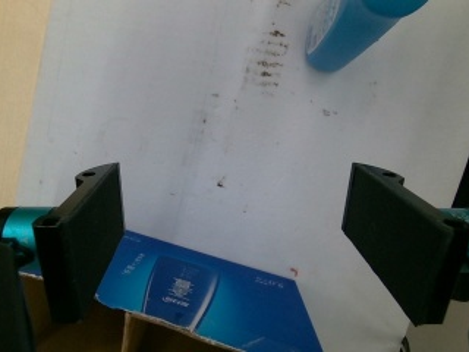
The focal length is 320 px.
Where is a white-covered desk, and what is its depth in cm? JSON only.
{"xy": [138, 88], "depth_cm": 37.1}
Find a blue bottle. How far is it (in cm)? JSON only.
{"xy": [355, 34], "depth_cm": 23.9}
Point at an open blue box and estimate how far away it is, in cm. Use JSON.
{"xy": [204, 301], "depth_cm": 27.1}
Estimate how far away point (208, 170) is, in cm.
37.4
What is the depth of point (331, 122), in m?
0.356
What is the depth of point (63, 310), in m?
0.078
